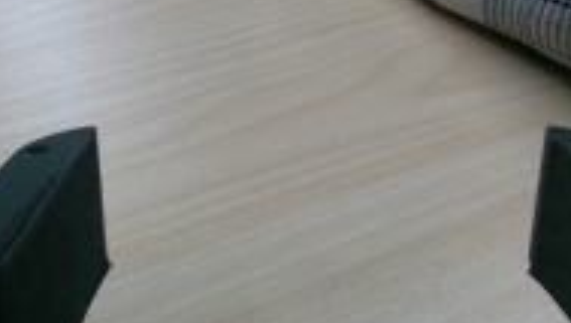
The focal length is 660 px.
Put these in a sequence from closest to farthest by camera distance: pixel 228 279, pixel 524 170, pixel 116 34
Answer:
1. pixel 228 279
2. pixel 524 170
3. pixel 116 34

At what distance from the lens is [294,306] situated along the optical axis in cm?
16.5

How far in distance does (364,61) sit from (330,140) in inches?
1.84

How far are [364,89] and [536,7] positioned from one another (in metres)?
0.064

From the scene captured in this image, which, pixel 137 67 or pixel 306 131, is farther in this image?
pixel 137 67

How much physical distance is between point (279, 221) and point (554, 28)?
115 millimetres

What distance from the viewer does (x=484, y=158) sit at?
20.5cm

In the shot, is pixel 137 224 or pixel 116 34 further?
pixel 116 34

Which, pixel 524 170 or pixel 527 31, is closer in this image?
pixel 524 170

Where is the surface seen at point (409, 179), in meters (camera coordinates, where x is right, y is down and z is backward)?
(0.037, 0.005, -0.199)

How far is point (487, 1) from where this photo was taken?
23.9 centimetres

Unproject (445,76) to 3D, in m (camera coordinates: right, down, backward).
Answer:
(0.058, -0.031, -0.238)

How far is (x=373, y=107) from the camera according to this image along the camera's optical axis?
0.224 meters

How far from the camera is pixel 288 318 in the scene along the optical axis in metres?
0.163

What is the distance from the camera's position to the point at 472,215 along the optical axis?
189 mm

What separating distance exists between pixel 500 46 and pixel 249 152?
0.113 m

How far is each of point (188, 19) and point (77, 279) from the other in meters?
0.189

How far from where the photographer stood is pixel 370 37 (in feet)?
0.839

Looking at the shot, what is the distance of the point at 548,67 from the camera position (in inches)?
9.58

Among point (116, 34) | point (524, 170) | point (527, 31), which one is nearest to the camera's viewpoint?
point (524, 170)

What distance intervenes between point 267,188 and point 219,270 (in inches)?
1.26

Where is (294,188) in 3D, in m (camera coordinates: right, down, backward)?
(0.003, 0.008, -0.196)

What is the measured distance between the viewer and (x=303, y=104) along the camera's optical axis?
0.736ft
